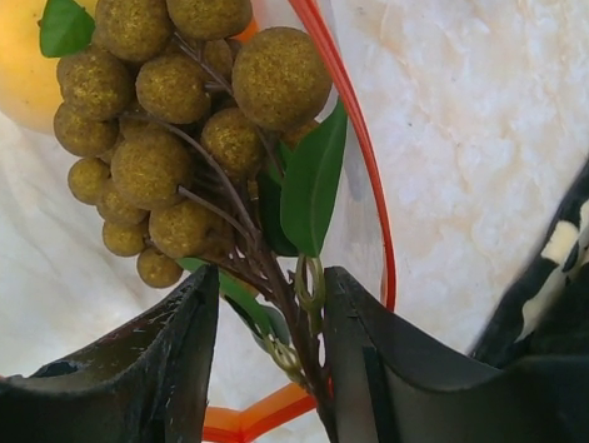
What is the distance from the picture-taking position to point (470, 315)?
0.398 meters

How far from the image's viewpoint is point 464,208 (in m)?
0.384

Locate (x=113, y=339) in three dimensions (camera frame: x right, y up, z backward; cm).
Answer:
(-3.3, -2.2, -8.9)

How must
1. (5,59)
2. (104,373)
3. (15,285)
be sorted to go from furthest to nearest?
(15,285) > (5,59) > (104,373)

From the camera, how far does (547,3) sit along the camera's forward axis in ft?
1.287

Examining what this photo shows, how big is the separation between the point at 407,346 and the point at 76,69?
122 millimetres

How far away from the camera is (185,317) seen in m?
0.101

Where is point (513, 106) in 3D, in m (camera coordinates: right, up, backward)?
(0.175, 0.092, -0.391)

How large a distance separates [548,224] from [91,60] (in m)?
0.392

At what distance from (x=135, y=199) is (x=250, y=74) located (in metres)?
0.055

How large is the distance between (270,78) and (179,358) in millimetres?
70

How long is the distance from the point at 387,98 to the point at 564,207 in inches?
7.44

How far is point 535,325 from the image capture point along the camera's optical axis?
1.337ft

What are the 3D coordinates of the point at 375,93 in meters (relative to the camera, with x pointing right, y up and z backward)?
(0.058, 0.091, -0.347)

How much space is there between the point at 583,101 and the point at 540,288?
6.44 inches

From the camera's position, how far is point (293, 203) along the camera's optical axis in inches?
5.20

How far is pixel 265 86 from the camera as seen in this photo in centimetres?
12.2

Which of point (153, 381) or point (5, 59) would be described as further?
point (5, 59)

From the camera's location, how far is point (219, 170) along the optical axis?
14.3cm

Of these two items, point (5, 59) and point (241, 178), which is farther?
point (5, 59)

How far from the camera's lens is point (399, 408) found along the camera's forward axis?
0.062m

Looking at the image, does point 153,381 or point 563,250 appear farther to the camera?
point 563,250

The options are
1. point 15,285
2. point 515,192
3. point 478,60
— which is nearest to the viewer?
point 15,285
